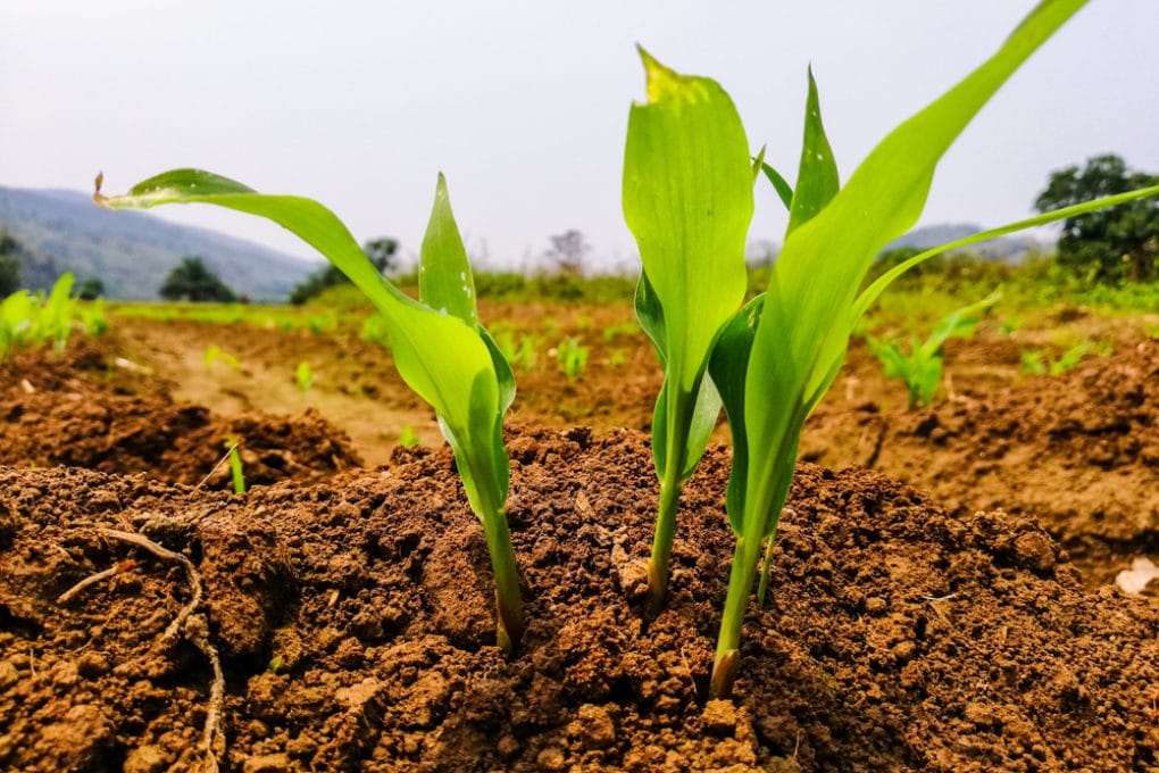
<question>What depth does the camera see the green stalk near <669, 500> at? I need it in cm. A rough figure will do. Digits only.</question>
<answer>31</answer>
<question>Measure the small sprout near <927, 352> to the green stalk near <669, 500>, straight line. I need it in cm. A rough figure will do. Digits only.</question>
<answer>62</answer>
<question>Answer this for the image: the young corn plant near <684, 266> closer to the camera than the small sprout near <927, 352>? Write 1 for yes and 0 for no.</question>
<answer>1</answer>
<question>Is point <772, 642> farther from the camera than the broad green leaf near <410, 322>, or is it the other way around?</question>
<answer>point <772, 642></answer>
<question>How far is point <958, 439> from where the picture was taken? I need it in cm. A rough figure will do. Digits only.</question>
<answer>69</answer>
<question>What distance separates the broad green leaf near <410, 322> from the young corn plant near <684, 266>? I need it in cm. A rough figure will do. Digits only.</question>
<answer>8</answer>
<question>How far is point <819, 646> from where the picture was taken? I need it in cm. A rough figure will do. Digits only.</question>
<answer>33</answer>
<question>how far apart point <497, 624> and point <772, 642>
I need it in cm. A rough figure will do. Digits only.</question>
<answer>10</answer>
